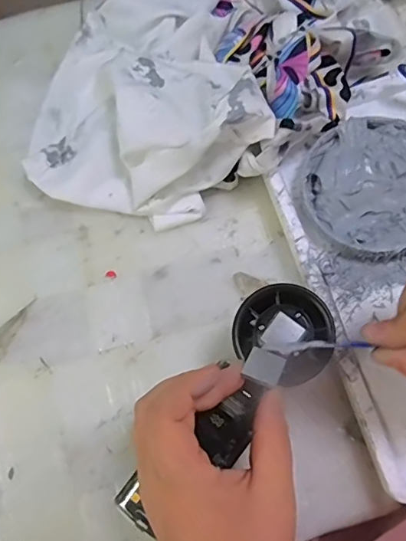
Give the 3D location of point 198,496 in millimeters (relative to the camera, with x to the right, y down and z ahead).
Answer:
(-2, 101, 216)

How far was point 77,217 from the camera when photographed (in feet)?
1.221

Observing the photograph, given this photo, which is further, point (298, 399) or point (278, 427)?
point (298, 399)

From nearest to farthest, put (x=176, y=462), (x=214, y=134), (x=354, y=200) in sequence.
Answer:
(x=176, y=462) → (x=214, y=134) → (x=354, y=200)

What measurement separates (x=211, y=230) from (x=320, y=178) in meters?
0.085

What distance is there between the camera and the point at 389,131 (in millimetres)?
348

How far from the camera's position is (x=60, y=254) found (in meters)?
0.366

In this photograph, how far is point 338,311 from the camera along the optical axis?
324 millimetres

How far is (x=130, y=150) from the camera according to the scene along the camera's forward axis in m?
0.347

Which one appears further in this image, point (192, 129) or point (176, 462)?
point (192, 129)

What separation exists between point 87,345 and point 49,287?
0.168 ft

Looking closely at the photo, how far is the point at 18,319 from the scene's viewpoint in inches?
13.88

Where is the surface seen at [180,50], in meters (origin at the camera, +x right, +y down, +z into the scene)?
(-0.016, -0.161, 0.376)

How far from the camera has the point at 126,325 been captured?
0.346 m

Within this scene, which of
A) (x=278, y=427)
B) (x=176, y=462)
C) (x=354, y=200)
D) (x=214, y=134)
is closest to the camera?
(x=176, y=462)

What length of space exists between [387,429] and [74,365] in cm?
20.9

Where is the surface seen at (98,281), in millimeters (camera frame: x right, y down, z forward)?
(-74, 8, 356)

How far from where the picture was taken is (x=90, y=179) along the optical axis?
36.6cm

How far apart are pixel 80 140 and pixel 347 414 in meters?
0.271

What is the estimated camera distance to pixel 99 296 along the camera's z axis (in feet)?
1.160

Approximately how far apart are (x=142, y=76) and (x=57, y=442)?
254 mm

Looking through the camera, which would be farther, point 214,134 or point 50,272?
point 50,272

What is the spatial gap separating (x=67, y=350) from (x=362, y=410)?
7.84 inches
